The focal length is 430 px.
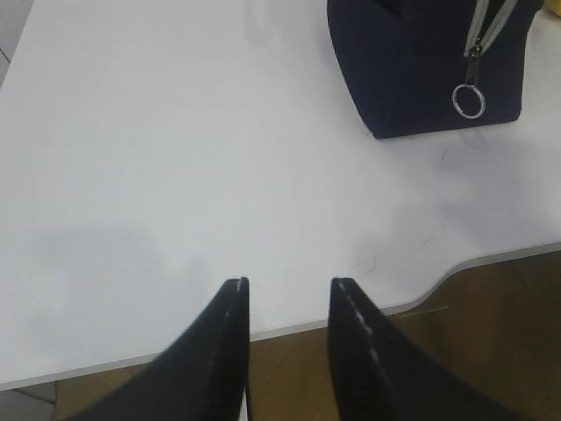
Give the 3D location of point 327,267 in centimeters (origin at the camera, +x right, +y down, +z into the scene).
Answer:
(4.1, 6.3, 38.0)

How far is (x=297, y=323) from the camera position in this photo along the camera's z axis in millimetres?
357

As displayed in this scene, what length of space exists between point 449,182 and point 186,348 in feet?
1.231

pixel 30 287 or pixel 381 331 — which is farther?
pixel 30 287

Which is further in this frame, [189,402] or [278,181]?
[278,181]

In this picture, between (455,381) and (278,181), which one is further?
(278,181)

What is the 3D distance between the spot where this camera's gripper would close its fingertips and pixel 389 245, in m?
0.279

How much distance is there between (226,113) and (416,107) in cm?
21.5

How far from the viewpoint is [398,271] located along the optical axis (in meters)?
0.369

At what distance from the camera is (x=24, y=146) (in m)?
0.521

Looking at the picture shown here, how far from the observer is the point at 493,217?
383mm

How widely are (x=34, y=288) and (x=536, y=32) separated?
602mm

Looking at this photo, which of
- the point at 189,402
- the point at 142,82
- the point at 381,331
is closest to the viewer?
the point at 189,402

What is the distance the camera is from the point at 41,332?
38.9 centimetres

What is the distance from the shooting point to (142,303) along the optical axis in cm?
38.8

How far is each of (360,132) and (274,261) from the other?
6.76 inches

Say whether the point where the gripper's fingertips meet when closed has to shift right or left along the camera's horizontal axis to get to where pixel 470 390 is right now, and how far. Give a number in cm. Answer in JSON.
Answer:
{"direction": "right", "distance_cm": 2.8}

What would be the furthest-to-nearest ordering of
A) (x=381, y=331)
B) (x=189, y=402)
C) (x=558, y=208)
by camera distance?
1. (x=558, y=208)
2. (x=381, y=331)
3. (x=189, y=402)

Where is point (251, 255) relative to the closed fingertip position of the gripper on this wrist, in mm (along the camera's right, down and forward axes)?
(-29, 23, 277)

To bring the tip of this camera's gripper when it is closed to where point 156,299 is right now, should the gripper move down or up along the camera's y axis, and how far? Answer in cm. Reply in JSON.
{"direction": "down", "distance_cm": 6.1}

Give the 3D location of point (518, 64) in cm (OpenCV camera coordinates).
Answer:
(20.4, -11.3, 37.3)

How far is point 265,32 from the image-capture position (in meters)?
0.577

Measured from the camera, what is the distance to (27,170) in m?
0.499

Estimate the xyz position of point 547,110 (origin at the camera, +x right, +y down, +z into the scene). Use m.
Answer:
(0.268, -0.086, 0.438)

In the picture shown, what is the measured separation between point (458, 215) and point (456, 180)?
0.039 meters

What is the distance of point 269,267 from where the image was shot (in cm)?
38.9

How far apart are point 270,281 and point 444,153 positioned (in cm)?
21.3
